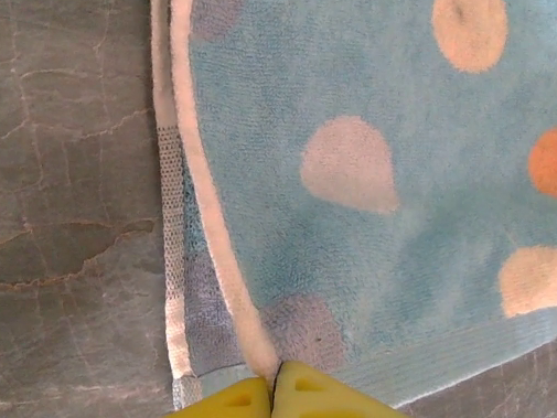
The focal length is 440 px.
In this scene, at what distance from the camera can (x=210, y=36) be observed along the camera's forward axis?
0.145m

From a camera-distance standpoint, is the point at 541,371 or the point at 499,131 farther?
the point at 541,371

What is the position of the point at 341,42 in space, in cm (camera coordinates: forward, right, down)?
(16.4, 2.3, -6.2)

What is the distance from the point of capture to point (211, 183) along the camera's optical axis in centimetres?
14.6

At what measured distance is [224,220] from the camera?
0.477ft

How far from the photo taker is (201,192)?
0.145 metres

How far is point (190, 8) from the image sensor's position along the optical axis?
14.1cm

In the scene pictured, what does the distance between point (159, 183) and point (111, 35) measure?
47 mm

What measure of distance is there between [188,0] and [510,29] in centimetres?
14.6

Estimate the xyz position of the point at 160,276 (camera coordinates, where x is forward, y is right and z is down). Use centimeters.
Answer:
(14.5, -4.0, 2.3)

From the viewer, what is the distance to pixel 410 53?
17.7cm

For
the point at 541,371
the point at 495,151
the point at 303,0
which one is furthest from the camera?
the point at 541,371

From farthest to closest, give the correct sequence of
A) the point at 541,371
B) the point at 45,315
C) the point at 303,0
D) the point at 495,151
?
the point at 541,371, the point at 495,151, the point at 303,0, the point at 45,315

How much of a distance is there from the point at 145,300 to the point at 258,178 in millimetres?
57

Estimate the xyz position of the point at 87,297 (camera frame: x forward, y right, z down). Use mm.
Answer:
(136, -61, 28)

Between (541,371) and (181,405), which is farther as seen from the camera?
(541,371)

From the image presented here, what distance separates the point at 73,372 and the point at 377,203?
123 millimetres

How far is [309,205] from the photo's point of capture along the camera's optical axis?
0.158 metres

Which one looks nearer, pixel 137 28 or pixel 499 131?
pixel 137 28

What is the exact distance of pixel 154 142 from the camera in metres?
0.142

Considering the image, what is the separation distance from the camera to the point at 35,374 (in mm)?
130

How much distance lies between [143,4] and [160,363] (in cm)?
11.8

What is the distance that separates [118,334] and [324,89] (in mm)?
113
